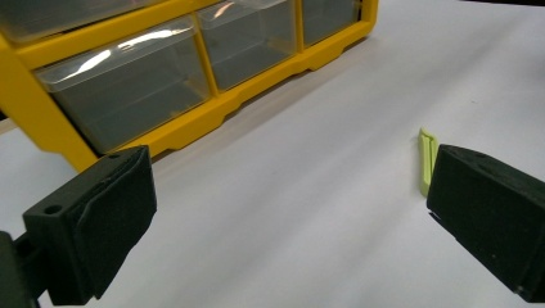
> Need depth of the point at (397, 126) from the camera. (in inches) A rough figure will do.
10 inches
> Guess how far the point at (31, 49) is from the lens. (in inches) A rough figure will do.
7 inches
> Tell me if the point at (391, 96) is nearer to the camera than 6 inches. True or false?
False
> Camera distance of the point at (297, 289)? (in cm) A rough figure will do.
16 centimetres
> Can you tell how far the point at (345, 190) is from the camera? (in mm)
210 millimetres
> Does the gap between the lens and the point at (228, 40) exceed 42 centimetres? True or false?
False
